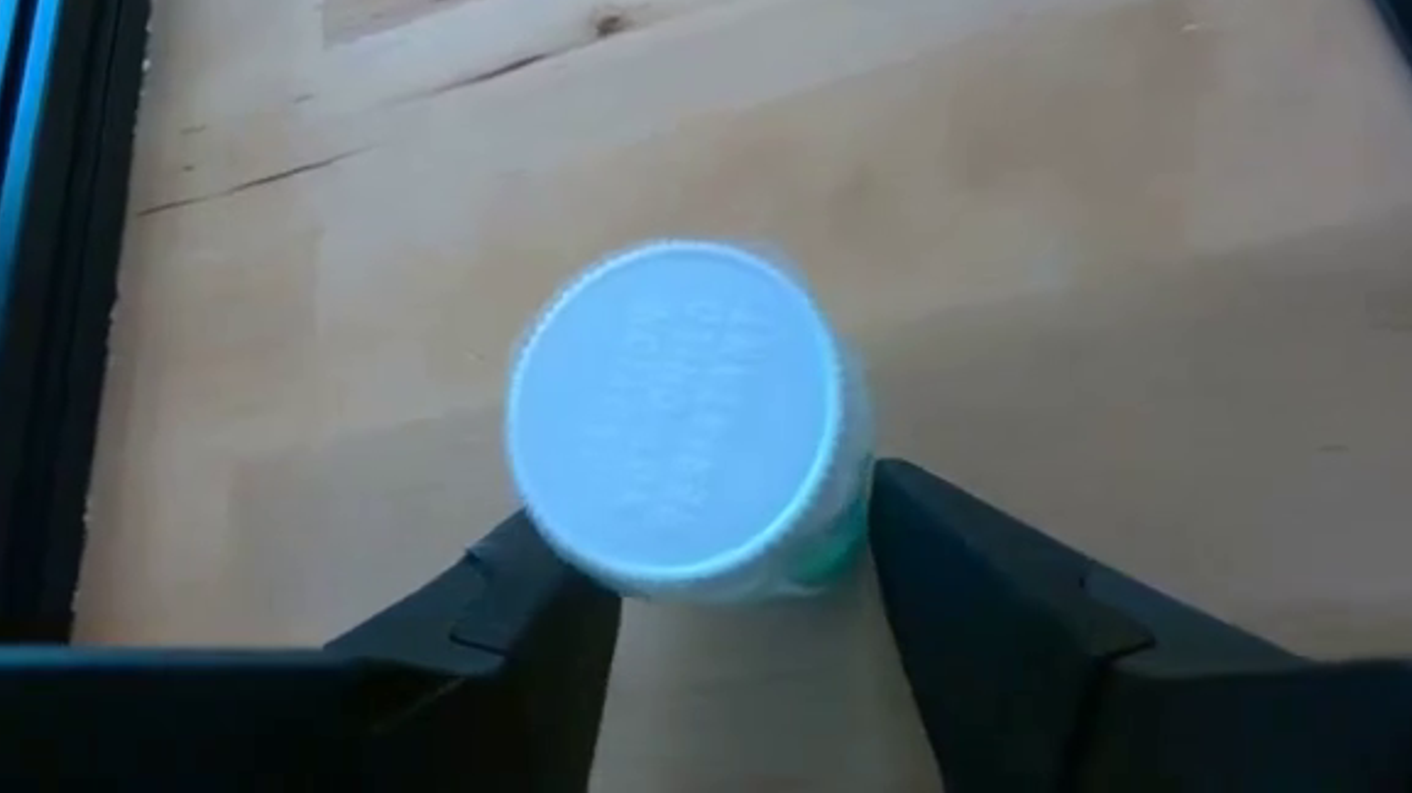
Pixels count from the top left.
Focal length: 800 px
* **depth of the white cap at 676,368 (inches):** 2.3
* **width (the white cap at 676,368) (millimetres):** 26
